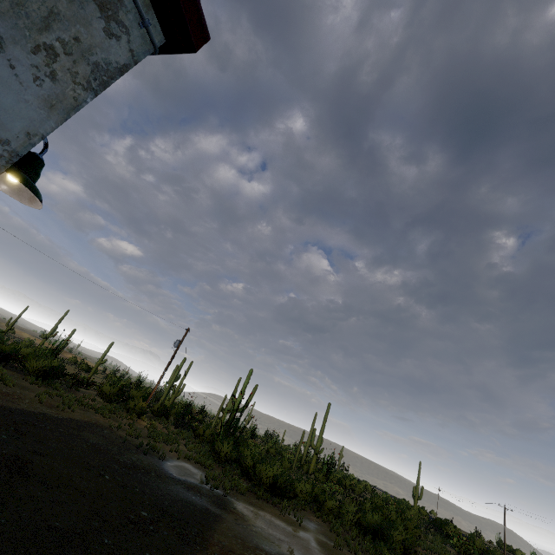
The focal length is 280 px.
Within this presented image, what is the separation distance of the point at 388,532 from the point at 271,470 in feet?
24.2

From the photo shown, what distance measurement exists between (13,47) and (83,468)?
1095cm

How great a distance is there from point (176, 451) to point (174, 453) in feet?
1.50

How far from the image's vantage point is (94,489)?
7266 mm

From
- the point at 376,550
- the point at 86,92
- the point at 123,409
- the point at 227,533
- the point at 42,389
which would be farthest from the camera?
the point at 123,409

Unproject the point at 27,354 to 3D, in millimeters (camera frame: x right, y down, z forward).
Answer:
(-25103, 7701, 27844)

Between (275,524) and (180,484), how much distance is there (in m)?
4.42

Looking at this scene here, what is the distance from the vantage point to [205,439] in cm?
2455

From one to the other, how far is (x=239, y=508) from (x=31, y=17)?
15.2 meters

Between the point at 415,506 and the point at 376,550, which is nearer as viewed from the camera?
the point at 376,550

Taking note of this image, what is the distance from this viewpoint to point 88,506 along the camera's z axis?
632cm

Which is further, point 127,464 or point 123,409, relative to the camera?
point 123,409

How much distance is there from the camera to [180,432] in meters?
24.2

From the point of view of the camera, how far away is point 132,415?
21.1 m

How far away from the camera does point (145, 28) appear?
4.17ft

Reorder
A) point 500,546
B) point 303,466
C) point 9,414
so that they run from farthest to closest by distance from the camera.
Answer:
point 500,546, point 303,466, point 9,414

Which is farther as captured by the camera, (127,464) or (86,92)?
(127,464)

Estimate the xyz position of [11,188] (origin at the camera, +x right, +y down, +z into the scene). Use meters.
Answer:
(-1.94, -0.65, 2.02)

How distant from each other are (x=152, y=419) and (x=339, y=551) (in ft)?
56.4

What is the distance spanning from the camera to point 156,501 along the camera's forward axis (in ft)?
27.6

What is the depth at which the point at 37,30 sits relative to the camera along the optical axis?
0.93m

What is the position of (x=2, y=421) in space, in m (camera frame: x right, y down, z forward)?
(-8.86, 4.62, 8.93)

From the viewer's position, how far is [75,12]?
1.02 meters
